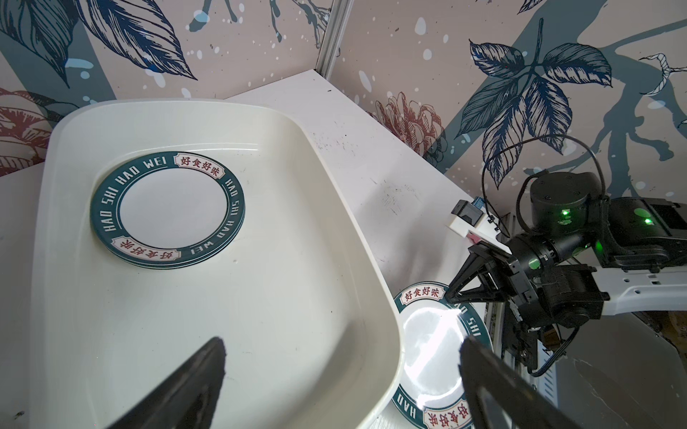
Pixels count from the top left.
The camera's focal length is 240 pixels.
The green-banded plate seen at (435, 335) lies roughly 338 millimeters from the fingertips.
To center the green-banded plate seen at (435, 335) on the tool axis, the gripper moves 147 millimeters to the right and 240 millimeters down.
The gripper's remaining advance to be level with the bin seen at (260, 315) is 176 millimeters.
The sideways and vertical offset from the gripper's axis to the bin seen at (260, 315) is 109 millimeters to the left and 183 millimeters down.
